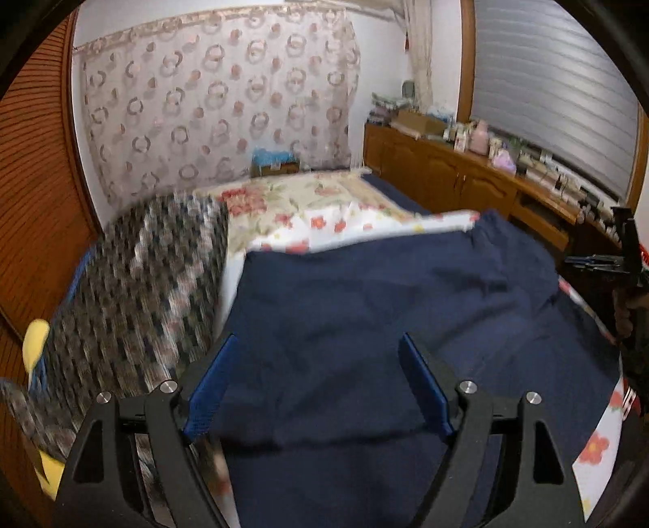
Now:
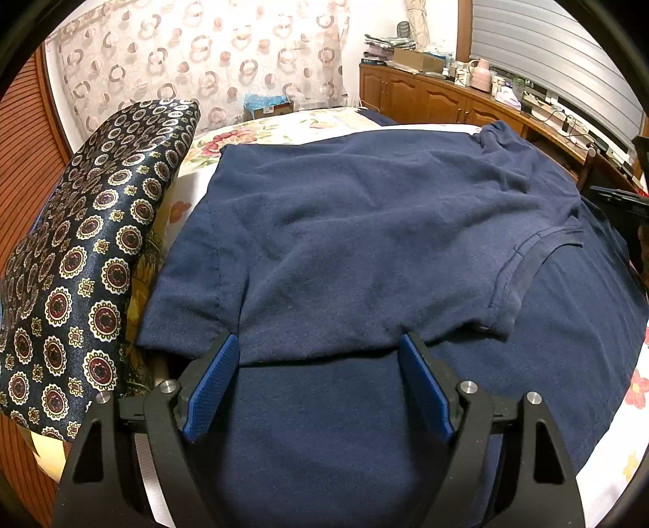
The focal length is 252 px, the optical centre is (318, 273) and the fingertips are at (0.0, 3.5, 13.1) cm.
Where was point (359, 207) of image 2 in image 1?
[365, 326]
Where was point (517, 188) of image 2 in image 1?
[498, 290]
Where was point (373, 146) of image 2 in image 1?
[378, 256]
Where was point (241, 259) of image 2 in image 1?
[276, 370]
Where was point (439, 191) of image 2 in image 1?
[430, 306]
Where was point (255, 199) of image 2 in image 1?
[281, 314]
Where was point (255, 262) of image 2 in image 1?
[286, 373]
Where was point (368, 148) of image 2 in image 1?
[374, 258]
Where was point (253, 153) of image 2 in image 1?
[276, 261]
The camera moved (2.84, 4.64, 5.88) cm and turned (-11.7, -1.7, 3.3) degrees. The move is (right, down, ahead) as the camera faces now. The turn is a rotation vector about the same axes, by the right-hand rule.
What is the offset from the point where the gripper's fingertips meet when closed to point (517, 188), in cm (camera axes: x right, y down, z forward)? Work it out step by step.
Match in image 1: (498, 290)
Lens distortion: too large to triangulate
Depth by eye ≈ 17.0 cm
Right of the camera ≈ 18.6 cm
Down from the camera ≈ -7.9 cm
From the fingertips = (right, down, depth) - fingertips = (18.6, -7.9, 17.0) - (0.0, 3.5, 13.1) = (18.6, -11.4, 3.9) cm
Is that point where the fingertips would close? no
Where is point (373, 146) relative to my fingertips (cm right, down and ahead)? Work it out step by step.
Match in image 1: (378, 256)
Lens distortion: too large to triangulate
Depth by eye ≈ 21.4 cm
Right of the camera ≈ 5.2 cm
Down from the camera ≈ -12.1 cm
From the fingertips = (right, down, depth) - fingertips = (5.2, -12.1, 21.4) - (0.0, 3.5, 13.1) = (5.2, -15.6, 8.3) cm
Is that point where the fingertips would close? no
